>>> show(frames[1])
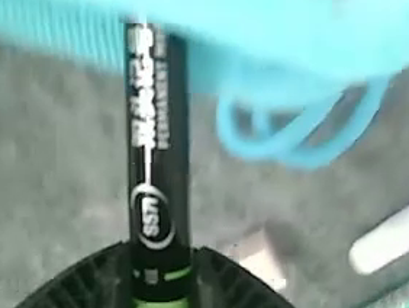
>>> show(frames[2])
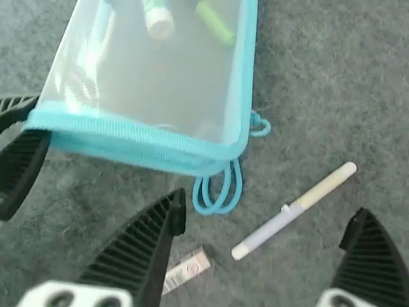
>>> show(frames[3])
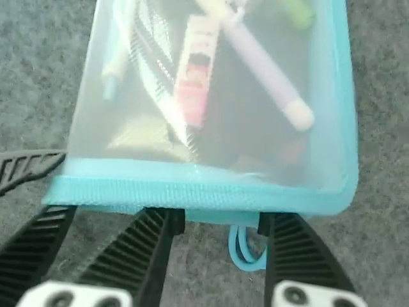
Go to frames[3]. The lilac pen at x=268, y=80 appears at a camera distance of 0.163 m.
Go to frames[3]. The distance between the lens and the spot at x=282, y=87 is 0.162 m.
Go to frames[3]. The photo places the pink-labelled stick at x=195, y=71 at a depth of 0.162 m.
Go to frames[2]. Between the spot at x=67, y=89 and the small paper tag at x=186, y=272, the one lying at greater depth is the small paper tag at x=186, y=272.
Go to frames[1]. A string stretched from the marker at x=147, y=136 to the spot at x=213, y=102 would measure 0.081 m.
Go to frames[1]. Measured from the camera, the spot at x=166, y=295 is 0.128 m away.
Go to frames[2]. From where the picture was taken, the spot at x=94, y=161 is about 0.255 m away.
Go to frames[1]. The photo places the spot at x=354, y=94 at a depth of 0.200 m.
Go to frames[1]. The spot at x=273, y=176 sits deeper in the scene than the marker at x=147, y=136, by 0.088 m.
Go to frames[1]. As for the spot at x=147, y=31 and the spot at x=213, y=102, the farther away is the spot at x=213, y=102.
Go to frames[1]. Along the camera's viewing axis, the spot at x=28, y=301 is 0.111 m out.
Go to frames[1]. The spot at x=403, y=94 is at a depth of 0.200 m.
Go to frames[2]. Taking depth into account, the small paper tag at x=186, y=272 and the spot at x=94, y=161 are 0.126 m apart.
